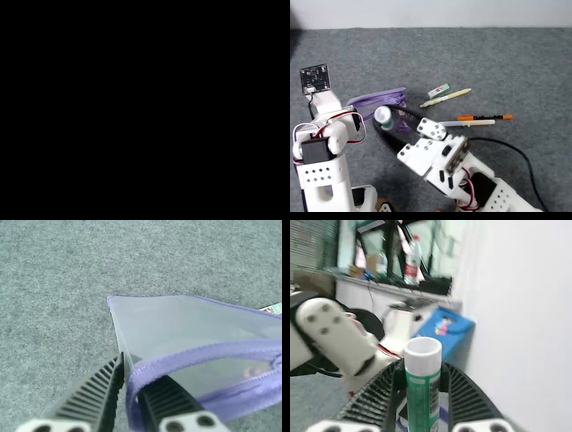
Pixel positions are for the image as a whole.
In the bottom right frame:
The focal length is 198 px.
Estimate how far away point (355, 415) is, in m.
0.08
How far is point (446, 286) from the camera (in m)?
0.94
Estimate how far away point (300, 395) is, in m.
0.49
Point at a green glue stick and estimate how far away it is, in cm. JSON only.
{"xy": [421, 392], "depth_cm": 11.5}
